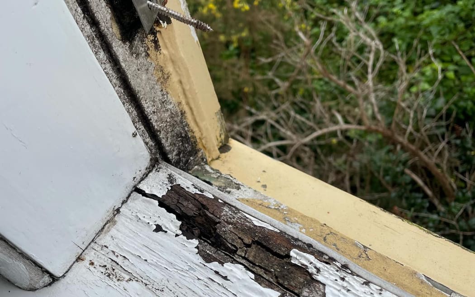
What's the camera depth reading for the rotten wood at (242, 242) (centimetres)?
Answer: 26.1 cm
If you measured the rotten wood at (242, 242) with a tape, what would you get along its longest side (centimetres)?
Answer: 14.0 cm
